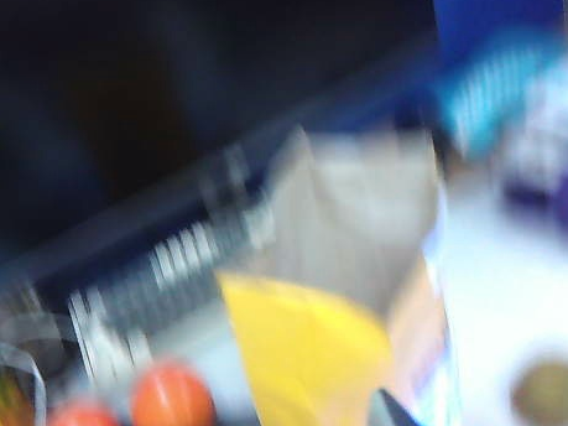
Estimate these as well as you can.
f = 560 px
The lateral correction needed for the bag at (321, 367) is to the right.
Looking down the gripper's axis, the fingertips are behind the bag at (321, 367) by 6.0 in.
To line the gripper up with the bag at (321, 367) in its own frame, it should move 2.8 in right and 6.4 in down.
